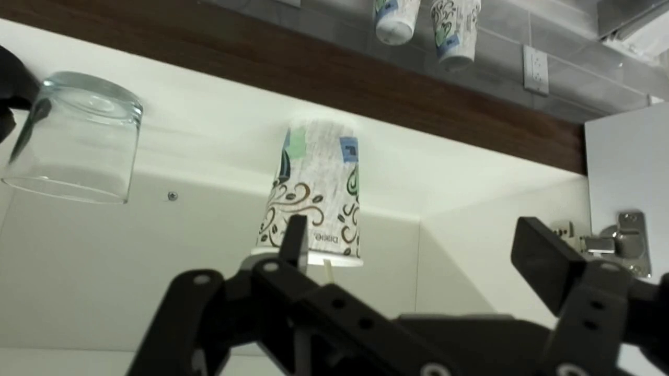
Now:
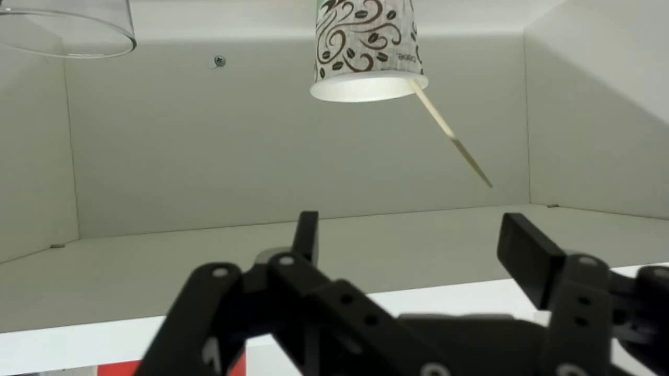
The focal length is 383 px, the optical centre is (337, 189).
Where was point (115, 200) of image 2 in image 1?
[16, 311]
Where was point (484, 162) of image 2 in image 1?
hidden
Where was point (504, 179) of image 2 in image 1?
hidden
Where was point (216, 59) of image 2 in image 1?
[170, 194]
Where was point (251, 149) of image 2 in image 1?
hidden
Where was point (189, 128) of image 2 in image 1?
[121, 251]
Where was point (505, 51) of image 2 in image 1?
[399, 235]
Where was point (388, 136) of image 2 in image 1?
hidden
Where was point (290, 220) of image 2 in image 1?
hidden
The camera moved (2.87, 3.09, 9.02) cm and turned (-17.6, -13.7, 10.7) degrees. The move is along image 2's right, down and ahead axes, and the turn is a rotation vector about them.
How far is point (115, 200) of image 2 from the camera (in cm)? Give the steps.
Same point in image 1: (16, 311)
Lens distortion: small
With the camera's turn undone = (16, 311) rotated by (17.6, 13.7, -10.7) degrees = (173, 220)
Shift in x = 173 - 115 = 58 px
Pixels from centre = 173 - 337 = -164 px
Depth = (focal length * move right - pixels from centre * move ahead) / shift = (383 * 2.87 - (-164) * 9.02) / 58 = (1099.21 - (-1479.28)) / 58 = 2578.49 / 58 = 44.5 cm
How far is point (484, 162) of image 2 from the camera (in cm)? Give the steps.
Same point in image 1: hidden, so can't triangulate
Depth ~ 50.1 cm
